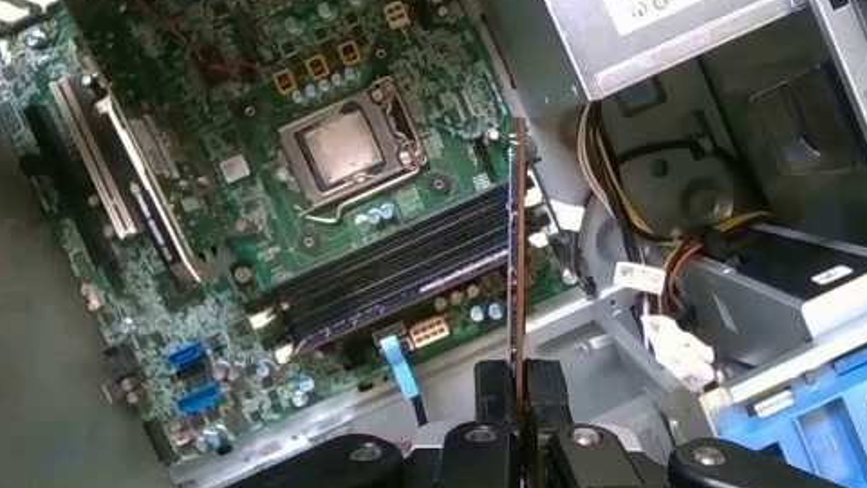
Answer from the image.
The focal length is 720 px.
[INFO] gripper opening for the CPU socket: 0.066 m
[INFO] distance from camera to the green motherboard: 0.374 m
